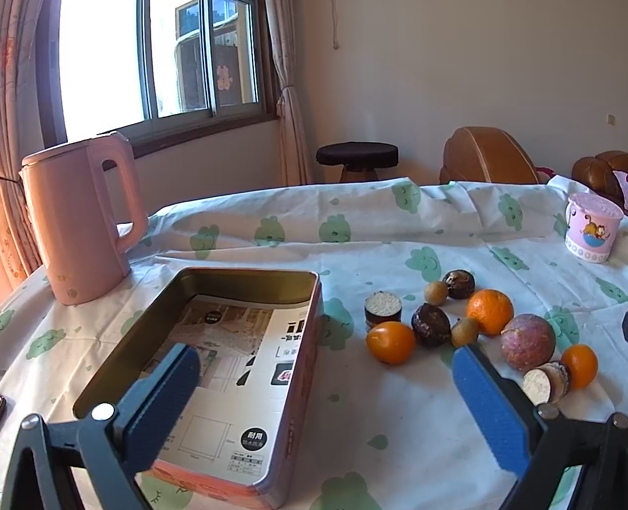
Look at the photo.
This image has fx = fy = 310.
Input: How far off is pixel <261, 61> from whoever took this picture?
Output: 1.96 metres
Input: Is it pixel <196, 171> or pixel <419, 74> that's closer to the camera?
Output: pixel <196, 171>
Input: How far does the camera sit from pixel <509, 171>?
Output: 1.09 metres
Input: Compare the depth of pixel <431, 110> and pixel <522, 369>. Which is farther?
Output: pixel <431, 110>
